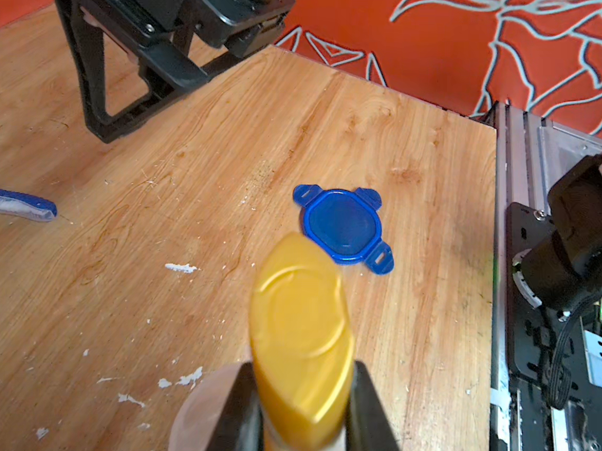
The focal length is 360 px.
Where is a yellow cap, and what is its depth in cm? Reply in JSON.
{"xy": [299, 323], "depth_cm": 8.4}
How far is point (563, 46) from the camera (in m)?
0.513
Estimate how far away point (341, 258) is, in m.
0.356
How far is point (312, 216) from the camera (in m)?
0.383
